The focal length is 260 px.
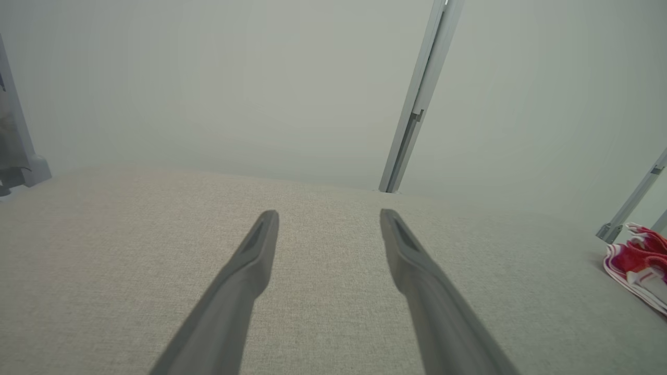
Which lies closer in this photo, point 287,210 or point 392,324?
point 392,324

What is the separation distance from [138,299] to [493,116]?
885 mm

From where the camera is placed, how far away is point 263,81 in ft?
2.06

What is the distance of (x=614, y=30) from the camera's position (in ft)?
2.19

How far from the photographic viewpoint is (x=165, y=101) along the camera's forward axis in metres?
0.61

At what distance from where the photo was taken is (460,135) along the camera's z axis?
77.4cm

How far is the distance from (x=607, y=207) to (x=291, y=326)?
125.8 cm

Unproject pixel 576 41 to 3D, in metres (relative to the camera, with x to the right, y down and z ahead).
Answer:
(0.672, -0.391, 0.675)

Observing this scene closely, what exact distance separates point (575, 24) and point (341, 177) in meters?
0.77

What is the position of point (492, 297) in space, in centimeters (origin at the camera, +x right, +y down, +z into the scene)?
(17.5, 12.7, 28.0)

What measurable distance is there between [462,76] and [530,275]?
562mm

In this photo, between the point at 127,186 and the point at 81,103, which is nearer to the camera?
the point at 127,186

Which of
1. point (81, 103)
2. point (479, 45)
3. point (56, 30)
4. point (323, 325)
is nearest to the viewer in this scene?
point (323, 325)

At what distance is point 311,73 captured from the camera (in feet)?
2.08

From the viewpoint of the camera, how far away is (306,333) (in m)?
0.21

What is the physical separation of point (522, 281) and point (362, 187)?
52.2 cm

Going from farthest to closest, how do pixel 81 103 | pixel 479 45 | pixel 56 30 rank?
pixel 479 45
pixel 81 103
pixel 56 30

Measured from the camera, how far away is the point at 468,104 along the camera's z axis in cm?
73.4

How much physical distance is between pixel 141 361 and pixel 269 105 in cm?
57.8

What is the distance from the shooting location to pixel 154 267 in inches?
9.53

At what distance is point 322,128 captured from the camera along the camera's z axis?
703 millimetres

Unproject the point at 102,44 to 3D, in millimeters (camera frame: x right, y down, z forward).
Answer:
(-496, -299, 531)

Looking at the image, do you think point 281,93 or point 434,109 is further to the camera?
point 434,109
